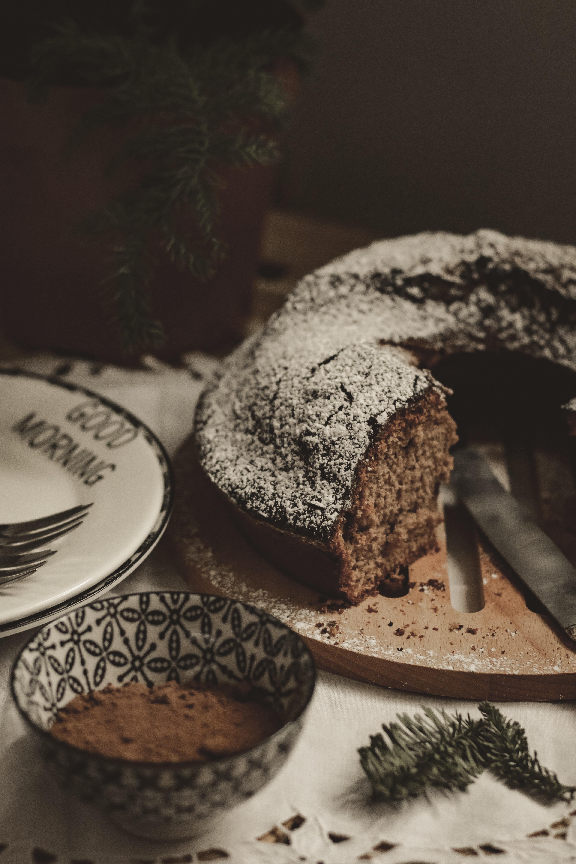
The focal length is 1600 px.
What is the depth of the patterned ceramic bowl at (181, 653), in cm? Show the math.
Endpoints: (11, 693), (313, 693)
True size ≈ 13.6 cm
Size in pixels = 313 − 11 = 302 px
Depth = focal length × true size ÷ size in pixels = 1600 × 13.6 ÷ 302 = 72.1 cm
